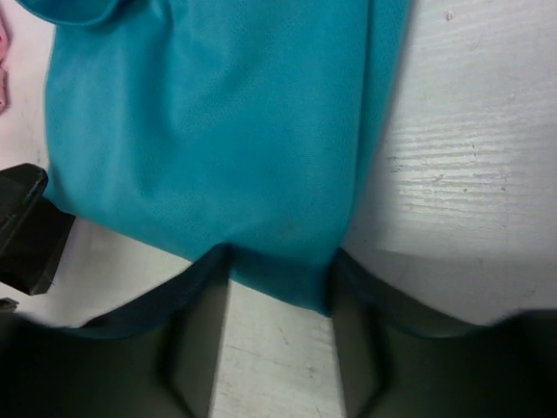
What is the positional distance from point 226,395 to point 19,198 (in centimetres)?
14.7

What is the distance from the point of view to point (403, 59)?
0.13 metres

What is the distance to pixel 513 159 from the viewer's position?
0.382 feet

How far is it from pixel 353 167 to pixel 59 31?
18.4 centimetres

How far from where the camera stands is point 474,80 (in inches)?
4.75

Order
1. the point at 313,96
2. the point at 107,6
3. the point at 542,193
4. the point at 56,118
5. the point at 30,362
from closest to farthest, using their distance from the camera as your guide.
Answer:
the point at 30,362, the point at 542,193, the point at 313,96, the point at 107,6, the point at 56,118

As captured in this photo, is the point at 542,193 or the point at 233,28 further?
the point at 233,28

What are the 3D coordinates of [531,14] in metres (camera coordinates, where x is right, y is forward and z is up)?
(0.075, 0.111, 0.058)

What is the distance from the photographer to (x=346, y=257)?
12.4 cm

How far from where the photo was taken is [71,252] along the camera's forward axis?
0.901 feet

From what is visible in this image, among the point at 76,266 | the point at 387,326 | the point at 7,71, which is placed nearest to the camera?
the point at 387,326

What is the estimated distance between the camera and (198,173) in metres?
0.16

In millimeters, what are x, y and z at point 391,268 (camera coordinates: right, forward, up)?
(42, 141, -22)

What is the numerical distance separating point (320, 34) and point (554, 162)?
0.282ft

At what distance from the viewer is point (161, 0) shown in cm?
17.2

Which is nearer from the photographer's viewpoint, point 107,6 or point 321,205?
point 321,205

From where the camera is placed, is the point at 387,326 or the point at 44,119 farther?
the point at 44,119

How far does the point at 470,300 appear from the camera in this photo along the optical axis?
126mm

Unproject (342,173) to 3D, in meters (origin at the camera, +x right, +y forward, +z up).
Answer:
(0.023, 0.133, 0.012)

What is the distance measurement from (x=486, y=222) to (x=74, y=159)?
0.19m

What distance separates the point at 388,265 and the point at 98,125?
0.15 metres

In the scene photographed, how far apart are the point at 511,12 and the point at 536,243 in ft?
0.23

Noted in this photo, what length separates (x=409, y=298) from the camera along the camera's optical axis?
0.297ft
